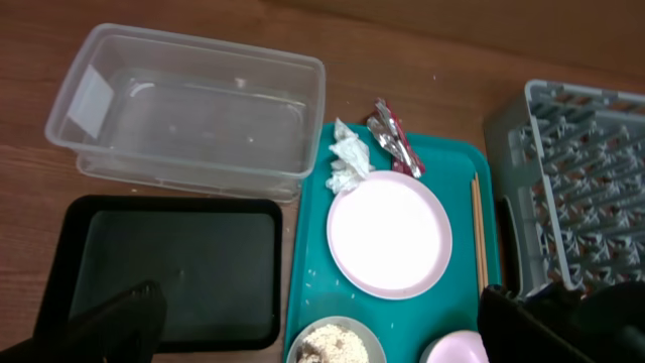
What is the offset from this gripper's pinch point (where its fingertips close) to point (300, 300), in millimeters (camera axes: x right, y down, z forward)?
(-29, 125, 344)

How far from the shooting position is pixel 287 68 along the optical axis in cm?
47.4

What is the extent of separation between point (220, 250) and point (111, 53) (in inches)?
12.46

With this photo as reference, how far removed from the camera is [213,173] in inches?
16.72

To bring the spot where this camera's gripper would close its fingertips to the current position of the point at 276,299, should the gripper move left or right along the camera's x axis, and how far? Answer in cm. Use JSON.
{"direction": "left", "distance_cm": 6.1}

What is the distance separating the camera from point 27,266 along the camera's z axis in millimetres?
410

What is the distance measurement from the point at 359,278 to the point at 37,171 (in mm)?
474

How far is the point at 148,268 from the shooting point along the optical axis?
1.403ft

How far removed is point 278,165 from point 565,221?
18.27 inches

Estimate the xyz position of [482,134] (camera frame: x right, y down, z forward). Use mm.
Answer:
(285, -86, 586)

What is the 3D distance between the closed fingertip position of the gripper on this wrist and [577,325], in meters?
0.22

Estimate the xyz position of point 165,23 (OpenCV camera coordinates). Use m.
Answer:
(-0.279, -0.281, 0.575)

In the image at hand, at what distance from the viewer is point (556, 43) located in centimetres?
63.4

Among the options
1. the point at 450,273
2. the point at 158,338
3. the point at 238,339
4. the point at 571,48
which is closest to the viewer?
the point at 158,338

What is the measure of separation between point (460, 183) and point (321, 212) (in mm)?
237

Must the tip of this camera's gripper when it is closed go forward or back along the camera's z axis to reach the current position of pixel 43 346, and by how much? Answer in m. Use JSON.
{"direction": "back", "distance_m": 0.037}

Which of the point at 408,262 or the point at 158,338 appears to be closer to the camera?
the point at 158,338

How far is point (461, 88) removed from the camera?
0.62m

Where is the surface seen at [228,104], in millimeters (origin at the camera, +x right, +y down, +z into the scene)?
(-154, -126, 529)

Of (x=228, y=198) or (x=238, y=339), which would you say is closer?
(x=238, y=339)

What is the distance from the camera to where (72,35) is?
539 mm

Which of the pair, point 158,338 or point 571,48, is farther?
point 571,48

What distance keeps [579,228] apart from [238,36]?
0.66m

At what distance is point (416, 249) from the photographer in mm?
486

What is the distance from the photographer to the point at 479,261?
0.49 m

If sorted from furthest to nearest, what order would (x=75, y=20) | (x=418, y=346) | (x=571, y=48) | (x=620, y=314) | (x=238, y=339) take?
(x=571, y=48), (x=75, y=20), (x=418, y=346), (x=238, y=339), (x=620, y=314)

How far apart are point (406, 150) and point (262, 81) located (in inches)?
9.84
